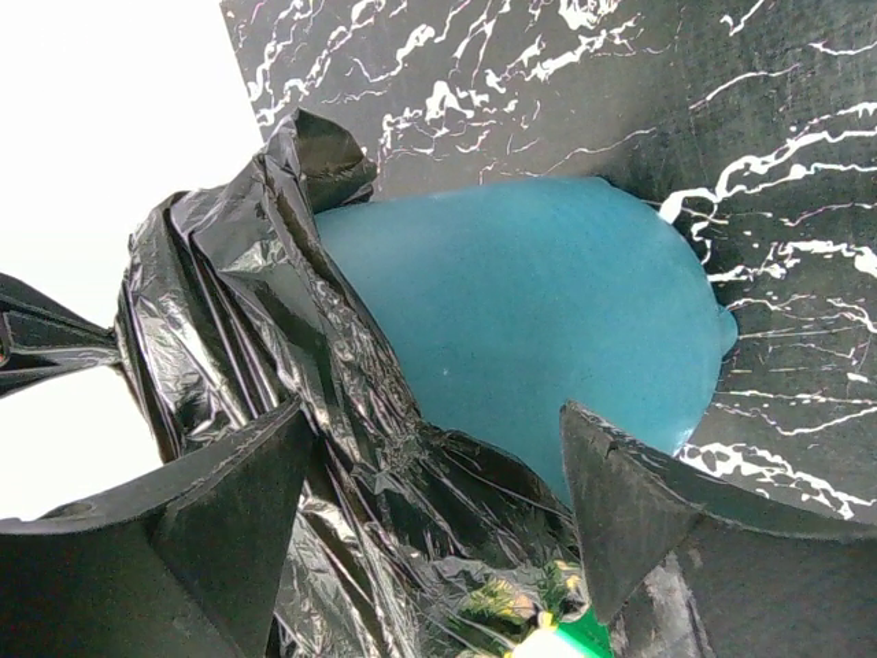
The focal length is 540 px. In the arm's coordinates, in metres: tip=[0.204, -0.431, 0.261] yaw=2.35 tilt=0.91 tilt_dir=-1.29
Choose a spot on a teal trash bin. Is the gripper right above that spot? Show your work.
Teal trash bin: pixel (535, 315)
Where the gripper would land: (433, 403)
Gap right in the image ≈ -0.021 m (as if seen from straight overhead; perspective puts the point's pixel right of the landing spot)
Gap up in the image ≈ -0.003 m
Image right, in the arm's axes = (cos(yaw), sin(yaw)) = (cos(2.35), sin(2.35)) = (-0.703, 0.711)
Image up, in the arm's axes = (-sin(yaw), cos(yaw)) = (-0.711, -0.703)
Move = gap right * image right + gap up * image up = -0.021 * (-0.703, 0.711) + (-0.003) * (-0.711, -0.703) = (0.017, -0.013) m
Target = tip + move = (0.204, -0.431) + (0.017, -0.013) = (0.221, -0.444) m
Length of the move = sqrt(0.017^2 + (-0.013)^2) = 0.021 m
Lined up (within 0.02 m)? 0.021 >= 0.02, so no
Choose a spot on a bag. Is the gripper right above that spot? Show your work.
Bag: pixel (247, 315)
Where the gripper would land: (433, 403)
Gap right in the image ≈ -0.039 m
Gap up in the image ≈ 0.023 m
Image right, in the arm's axes = (cos(yaw), sin(yaw)) = (cos(2.35), sin(2.35)) = (-0.703, 0.711)
Image up, in the arm's axes = (-sin(yaw), cos(yaw)) = (-0.711, -0.703)
Move = gap right * image right + gap up * image up = -0.039 * (-0.703, 0.711) + 0.023 * (-0.711, -0.703) = (0.011, -0.044) m
Target = tip + move = (0.204, -0.431) + (0.011, -0.044) = (0.215, -0.475) m
Length of the move = sqrt(0.011^2 + (-0.044)^2) = 0.045 m
Lined up (within 0.02 m)? 0.045 >= 0.02, so no
